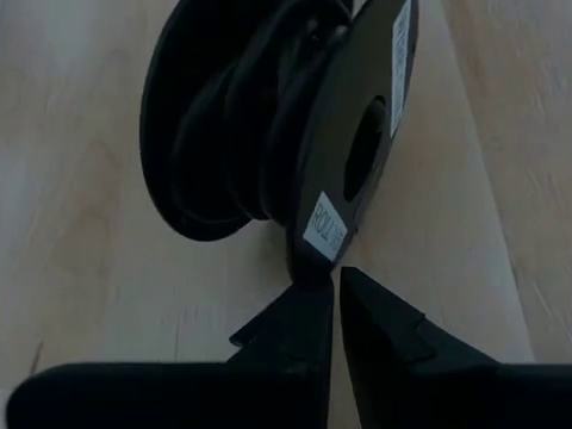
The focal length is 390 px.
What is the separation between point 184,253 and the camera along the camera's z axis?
12.9 cm

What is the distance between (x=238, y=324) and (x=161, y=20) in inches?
5.57

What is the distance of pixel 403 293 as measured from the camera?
110 mm

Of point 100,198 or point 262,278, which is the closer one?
point 262,278

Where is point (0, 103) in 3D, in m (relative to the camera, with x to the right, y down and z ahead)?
(-0.128, -0.050, 0.177)

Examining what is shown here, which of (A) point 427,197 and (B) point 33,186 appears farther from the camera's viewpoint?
(B) point 33,186

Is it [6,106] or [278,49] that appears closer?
[278,49]

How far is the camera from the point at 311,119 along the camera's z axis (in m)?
0.069

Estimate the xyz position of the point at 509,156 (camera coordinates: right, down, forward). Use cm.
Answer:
(7.0, -1.8, 11.9)

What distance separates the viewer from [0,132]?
0.169 metres

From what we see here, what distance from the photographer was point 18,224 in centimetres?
14.8

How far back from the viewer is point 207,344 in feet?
0.379

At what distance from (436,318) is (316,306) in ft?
0.153

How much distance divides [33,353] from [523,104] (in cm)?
17.9

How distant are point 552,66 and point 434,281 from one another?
87mm

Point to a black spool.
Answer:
(361, 142)

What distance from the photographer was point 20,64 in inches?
7.28

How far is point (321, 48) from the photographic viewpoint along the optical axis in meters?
0.074
